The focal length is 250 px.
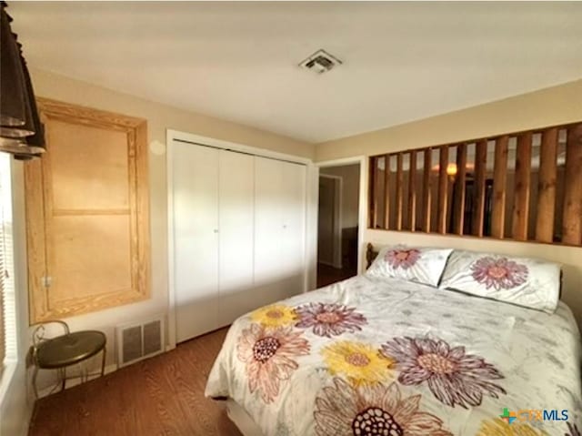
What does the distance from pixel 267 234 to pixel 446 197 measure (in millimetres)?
1962

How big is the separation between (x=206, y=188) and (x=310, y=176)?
156 centimetres

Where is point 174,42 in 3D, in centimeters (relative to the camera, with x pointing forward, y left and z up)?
(140, 65, 97)

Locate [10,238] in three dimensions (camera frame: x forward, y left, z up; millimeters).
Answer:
(1335, 1487, -111)

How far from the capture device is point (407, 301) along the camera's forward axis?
5.70 ft

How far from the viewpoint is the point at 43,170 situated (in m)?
1.70

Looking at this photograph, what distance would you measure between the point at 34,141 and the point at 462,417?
2.04m

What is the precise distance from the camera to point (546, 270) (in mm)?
1683

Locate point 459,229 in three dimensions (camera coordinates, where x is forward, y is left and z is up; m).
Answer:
(2.34, -1.57, -0.11)

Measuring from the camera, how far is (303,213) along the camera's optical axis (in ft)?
11.6

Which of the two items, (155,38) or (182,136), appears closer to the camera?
(155,38)

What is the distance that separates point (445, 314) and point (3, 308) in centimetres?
247

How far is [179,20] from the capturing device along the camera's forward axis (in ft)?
4.06

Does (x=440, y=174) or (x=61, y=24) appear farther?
(x=440, y=174)

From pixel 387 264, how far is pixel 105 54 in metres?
2.58

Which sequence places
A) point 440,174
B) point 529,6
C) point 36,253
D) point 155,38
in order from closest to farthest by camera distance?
point 529,6 < point 155,38 < point 36,253 < point 440,174

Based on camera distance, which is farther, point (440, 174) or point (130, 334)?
point (440, 174)

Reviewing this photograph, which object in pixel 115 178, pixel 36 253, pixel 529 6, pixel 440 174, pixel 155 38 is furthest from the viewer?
pixel 440 174

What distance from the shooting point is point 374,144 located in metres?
2.93

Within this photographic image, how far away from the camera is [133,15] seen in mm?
1204

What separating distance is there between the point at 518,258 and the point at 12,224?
318 cm

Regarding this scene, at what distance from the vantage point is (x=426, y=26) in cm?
126

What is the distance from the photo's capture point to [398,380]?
958mm
